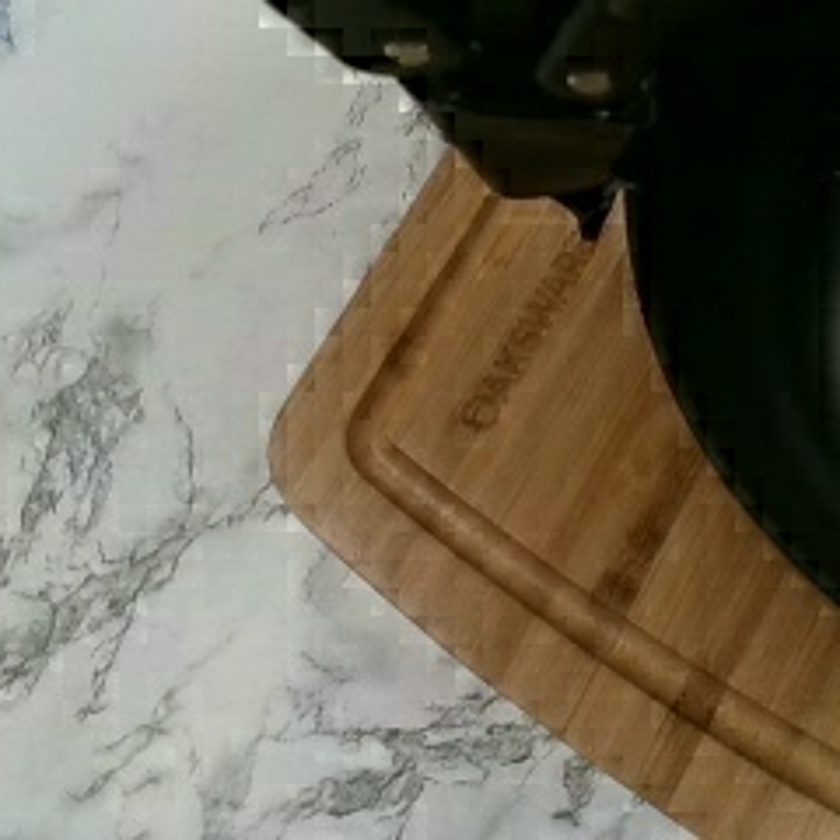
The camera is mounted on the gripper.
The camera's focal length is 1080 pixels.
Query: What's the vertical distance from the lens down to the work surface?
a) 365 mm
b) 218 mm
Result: b) 218 mm
